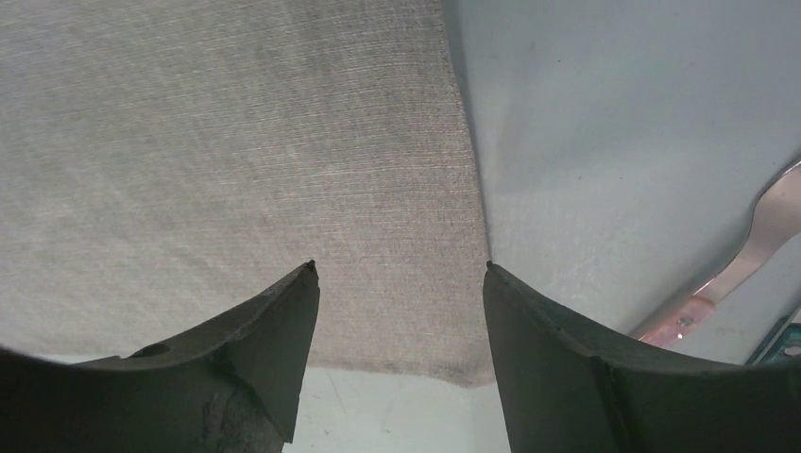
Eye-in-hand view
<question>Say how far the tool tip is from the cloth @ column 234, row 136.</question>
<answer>0.091 m</answer>
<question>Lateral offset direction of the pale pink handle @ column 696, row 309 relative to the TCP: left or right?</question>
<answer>right</answer>
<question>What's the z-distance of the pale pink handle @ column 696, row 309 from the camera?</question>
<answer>0.169 m</answer>
